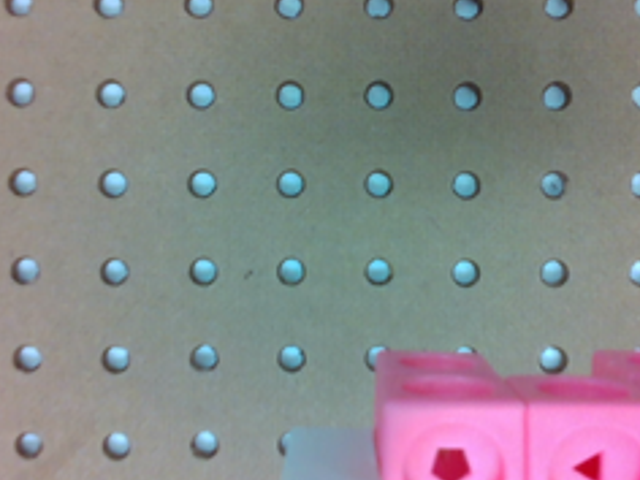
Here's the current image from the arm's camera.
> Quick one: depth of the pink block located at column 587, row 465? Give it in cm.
About 11.1 centimeters from the camera.
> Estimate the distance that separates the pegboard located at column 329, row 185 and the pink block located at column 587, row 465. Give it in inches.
Approximately 5.5 inches.
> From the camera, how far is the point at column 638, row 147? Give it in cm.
Approximately 23.4 centimeters.
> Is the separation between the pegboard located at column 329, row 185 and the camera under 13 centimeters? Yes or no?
No
